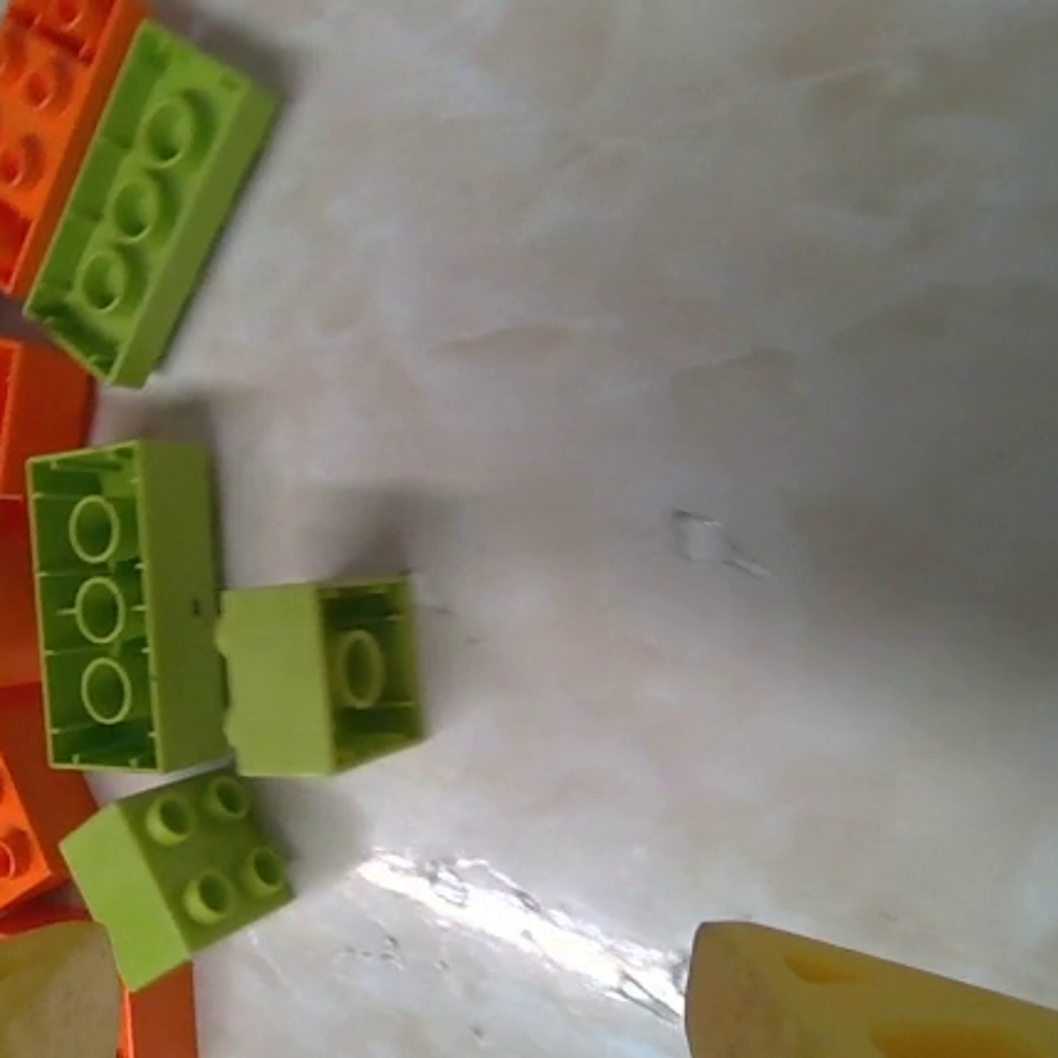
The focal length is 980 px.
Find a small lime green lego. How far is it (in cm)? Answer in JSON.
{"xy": [124, 512], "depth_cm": 18.9}
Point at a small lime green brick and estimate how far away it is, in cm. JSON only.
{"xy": [179, 866], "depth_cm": 18.0}
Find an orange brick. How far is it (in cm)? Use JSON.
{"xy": [53, 55], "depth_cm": 19.2}
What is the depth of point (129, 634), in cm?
19.2
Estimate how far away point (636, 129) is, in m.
0.155
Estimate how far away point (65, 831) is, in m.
0.215
